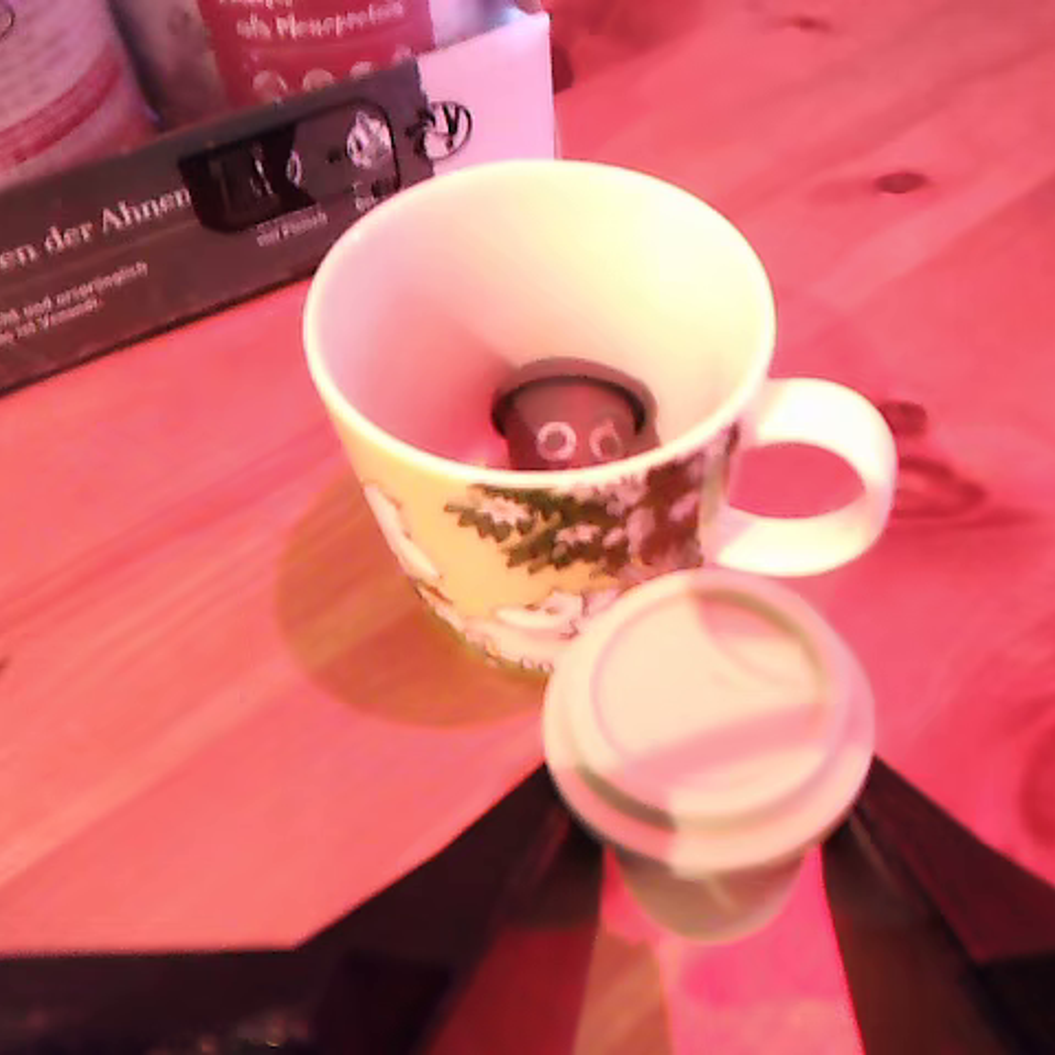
Is the pale capsule at (708, 713) more than 2 cm wide, edge to edge?
(A) Yes
(B) No
Answer: A
Give me the depth of the mug at (539, 354).
(A) 13 cm
(B) 23 cm
Answer: B
which of the dark capsule at (574, 416) and the pale capsule at (708, 713) does the camera see from farther away
(A) the pale capsule
(B) the dark capsule
Answer: B
